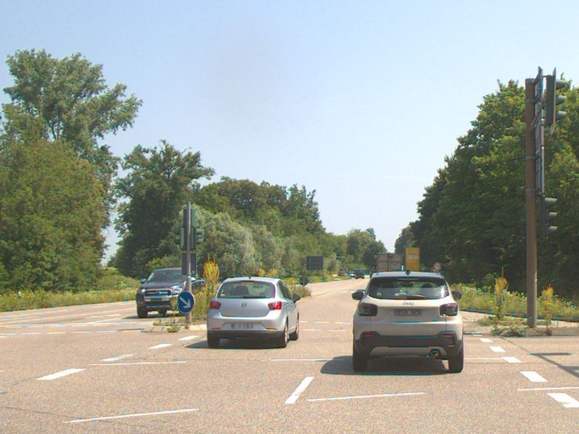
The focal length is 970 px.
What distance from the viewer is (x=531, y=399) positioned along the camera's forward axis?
37.8ft

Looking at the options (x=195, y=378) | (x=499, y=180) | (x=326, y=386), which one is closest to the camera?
(x=326, y=386)

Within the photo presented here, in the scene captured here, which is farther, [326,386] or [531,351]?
[531,351]

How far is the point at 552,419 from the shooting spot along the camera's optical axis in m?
9.81

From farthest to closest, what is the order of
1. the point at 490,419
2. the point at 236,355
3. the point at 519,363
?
the point at 236,355
the point at 519,363
the point at 490,419

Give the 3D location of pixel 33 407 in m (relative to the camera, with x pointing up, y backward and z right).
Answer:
(-2.09, -11.46, -2.90)

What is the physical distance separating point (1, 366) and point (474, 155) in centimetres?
5624

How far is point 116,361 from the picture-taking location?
1743 cm

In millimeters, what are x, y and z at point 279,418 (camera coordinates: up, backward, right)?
(-2032, -10300, -104)

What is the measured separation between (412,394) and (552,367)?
15.2ft

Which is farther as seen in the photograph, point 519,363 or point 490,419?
point 519,363

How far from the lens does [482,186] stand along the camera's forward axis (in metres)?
69.1

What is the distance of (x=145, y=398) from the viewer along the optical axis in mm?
12156

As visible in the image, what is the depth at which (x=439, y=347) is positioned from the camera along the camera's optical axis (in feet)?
46.9

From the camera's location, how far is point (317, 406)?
36.6 ft

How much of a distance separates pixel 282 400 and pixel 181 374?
3610 mm

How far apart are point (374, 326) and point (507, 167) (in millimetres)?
45621

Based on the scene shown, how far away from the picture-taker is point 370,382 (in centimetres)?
1366

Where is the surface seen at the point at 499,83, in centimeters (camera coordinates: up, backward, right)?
(974, -7296, 1587)

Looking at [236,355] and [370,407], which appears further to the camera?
[236,355]

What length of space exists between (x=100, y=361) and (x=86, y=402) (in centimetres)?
574

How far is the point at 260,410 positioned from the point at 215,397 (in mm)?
1286

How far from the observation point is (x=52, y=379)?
14403 mm
